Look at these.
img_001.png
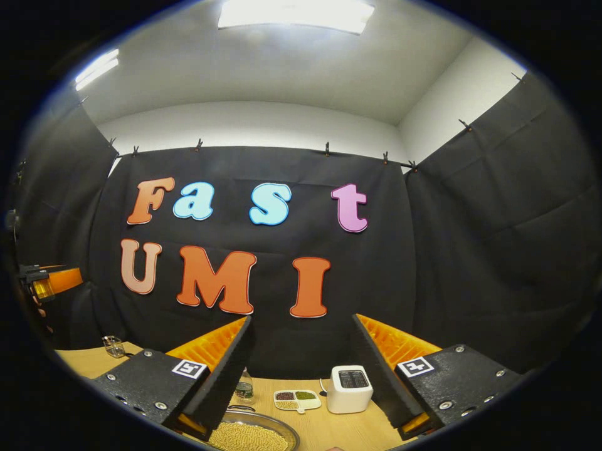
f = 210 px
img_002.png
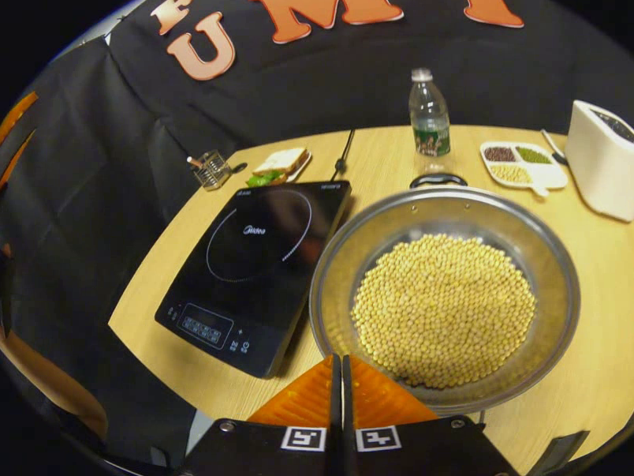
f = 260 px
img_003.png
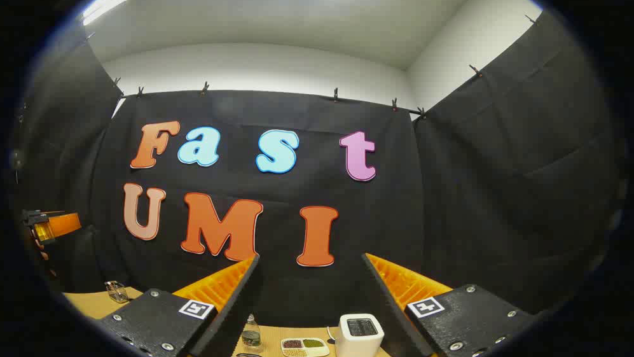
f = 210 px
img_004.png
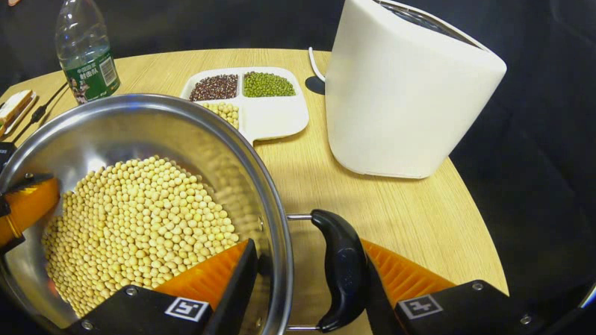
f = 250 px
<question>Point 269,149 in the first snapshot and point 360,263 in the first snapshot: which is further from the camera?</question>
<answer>point 269,149 in the first snapshot</answer>
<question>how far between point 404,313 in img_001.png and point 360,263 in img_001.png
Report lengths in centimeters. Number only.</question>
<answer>31.5</answer>
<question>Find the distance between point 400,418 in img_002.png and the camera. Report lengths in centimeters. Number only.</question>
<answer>7.0</answer>
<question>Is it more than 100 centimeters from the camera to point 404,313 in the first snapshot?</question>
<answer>no</answer>
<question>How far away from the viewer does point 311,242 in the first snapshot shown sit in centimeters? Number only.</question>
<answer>72.3</answer>
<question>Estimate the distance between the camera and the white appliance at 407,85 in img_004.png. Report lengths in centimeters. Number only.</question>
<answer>16.6</answer>
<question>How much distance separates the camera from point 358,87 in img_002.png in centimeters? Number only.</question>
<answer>61.5</answer>
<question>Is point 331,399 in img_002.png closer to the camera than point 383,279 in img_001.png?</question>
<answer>yes</answer>
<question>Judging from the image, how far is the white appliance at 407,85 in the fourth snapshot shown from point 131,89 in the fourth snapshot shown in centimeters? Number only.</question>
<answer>39.4</answer>
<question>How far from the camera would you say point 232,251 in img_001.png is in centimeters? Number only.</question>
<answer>67.7</answer>
